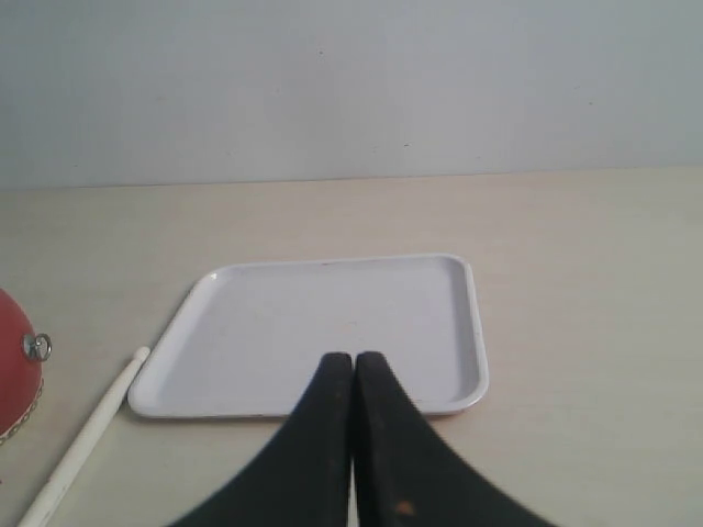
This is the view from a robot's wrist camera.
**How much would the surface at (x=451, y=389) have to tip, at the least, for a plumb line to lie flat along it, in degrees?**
86 deg

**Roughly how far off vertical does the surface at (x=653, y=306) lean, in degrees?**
90 deg

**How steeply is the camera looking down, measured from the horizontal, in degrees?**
32 deg

